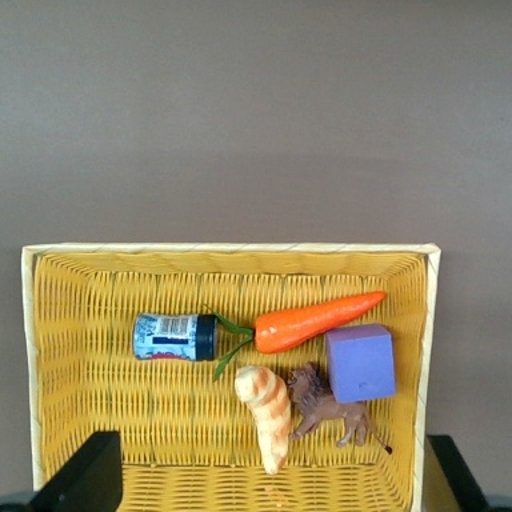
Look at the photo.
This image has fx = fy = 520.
Camera view: the yellow basket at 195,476 left or right of the gripper?
Left.
does the carrot at 280,330 fall within 0.2 meters of gripper tips
(Y/N)
N.
Is the yellow basket still farther away than 0.59 meters along the line the tool tip is pointing? (Y/N)
N.
how far is the yellow basket off the gripper line vertically in the hand cam
Measure in m.
Down by 0.221 meters.
